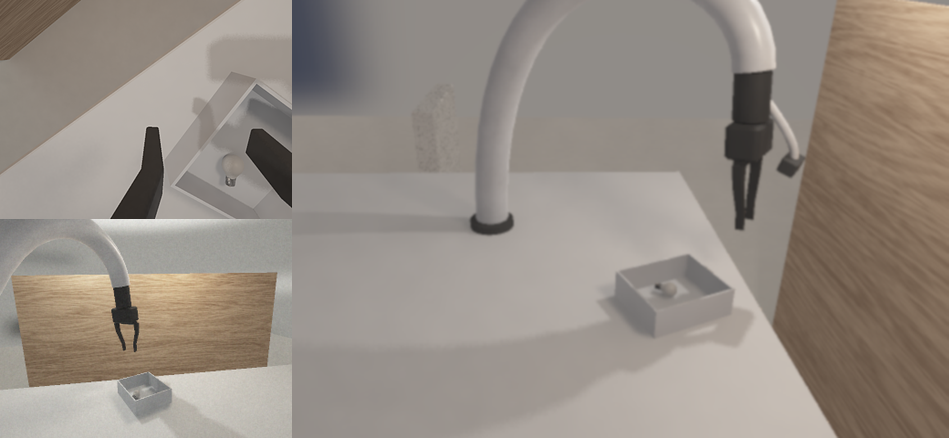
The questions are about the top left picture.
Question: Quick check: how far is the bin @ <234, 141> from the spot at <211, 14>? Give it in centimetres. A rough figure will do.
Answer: 101 cm.

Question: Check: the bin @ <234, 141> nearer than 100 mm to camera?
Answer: Nope.

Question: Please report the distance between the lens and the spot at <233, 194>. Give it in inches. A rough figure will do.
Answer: 11 in.

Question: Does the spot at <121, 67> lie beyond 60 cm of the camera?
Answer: Yep.

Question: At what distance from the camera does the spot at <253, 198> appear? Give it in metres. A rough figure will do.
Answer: 0.28 m.

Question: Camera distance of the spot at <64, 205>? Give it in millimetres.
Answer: 272 mm.

